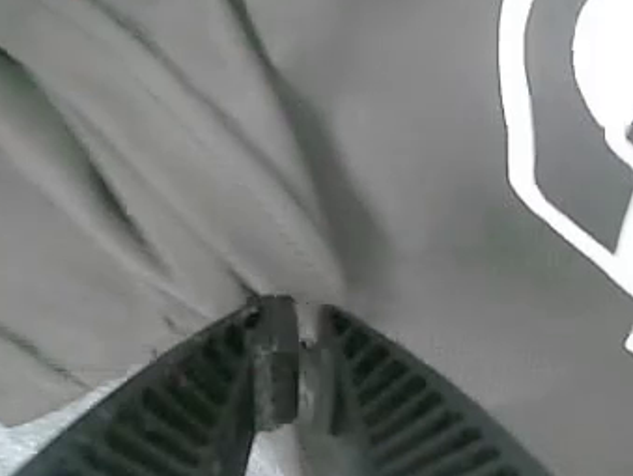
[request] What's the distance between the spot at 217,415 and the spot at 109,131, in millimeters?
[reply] Best guess: 69 mm.
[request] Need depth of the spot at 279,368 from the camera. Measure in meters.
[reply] It's 0.123 m away.
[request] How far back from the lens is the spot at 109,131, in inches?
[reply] Looks like 6.1 in.
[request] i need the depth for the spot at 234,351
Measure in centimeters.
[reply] The spot at 234,351 sits about 12.0 cm away.
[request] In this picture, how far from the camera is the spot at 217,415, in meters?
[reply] Approximately 0.106 m.
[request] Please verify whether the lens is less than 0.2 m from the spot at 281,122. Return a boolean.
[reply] true
